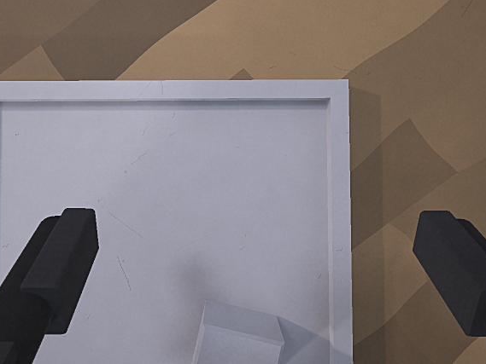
<question>To get my fingers lined up with point (278,347), which way and how far do I move sideways? Answer in centimeters. Answer in a sentence.</question>
<answer>The horizontal offset in the image from the tool tip to point (278,347) is 1.2 cm right.</answer>
<question>How far does the hand have to reach forward to get level with the tray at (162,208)? Answer in centimeters. Answer in a sentence.</question>
<answer>Counting only the direction the gripper points, the tray is ahead of the jaw tips by 7.9 cm.</answer>
<question>lateral/vertical alignment correction for the cube
Answer in centimeters. Answer in a sentence.</question>
<answer>Depth aside, aligning with the cube needs a move of 0.2 cm left and 6.8 cm down.</answer>
<question>In this wrist-cam shot, is the tray on the left or the right side of the fingers? Answer in a sentence.</question>
<answer>The lateral correction needed for the tray is to the left.</answer>
<question>Up or down from the gripper's aim in the wrist cam: how far to point (278,347)? Answer in centimeters. Answer in a sentence.</question>
<answer>The up/down move of the end effector in its own frame that lines it up with point (278,347) is 7.2 cm down.</answer>
